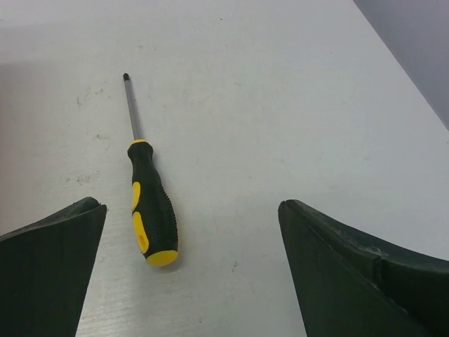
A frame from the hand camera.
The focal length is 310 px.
Relative to my fingers, the screwdriver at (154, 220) is on my left.
Along the camera's viewing axis, the screwdriver is 20.2 cm out.
